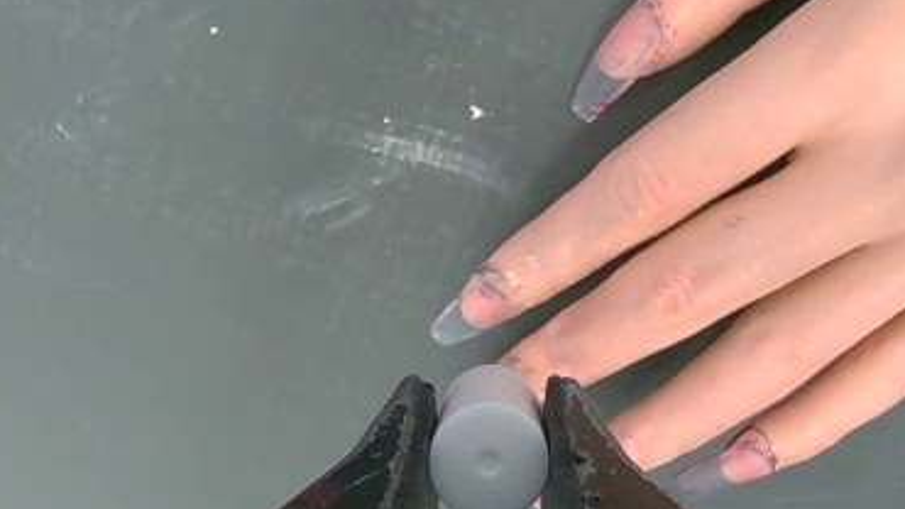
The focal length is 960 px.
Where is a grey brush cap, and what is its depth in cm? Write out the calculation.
Position in the image: (487, 446)
Edge pixels: (431, 444), (546, 444)
Apparent size = 546 - 431 = 115 px
Real size: about 1.4 cm
Depth = focal length * real size / apparent size = 960 * 1.4 / 115 = 11.7 cm
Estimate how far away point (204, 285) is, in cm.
20.3
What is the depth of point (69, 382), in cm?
21.1
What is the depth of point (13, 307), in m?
0.208
